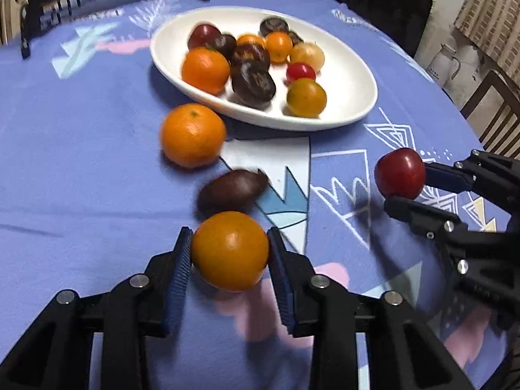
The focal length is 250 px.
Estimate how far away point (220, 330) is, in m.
0.12
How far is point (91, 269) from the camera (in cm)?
13.0
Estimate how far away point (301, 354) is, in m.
0.11
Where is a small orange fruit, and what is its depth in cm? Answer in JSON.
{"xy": [229, 251], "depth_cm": 9.9}
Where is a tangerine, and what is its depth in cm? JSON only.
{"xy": [192, 135], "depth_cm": 15.8}
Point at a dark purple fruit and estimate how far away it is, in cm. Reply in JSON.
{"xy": [232, 186], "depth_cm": 13.7}
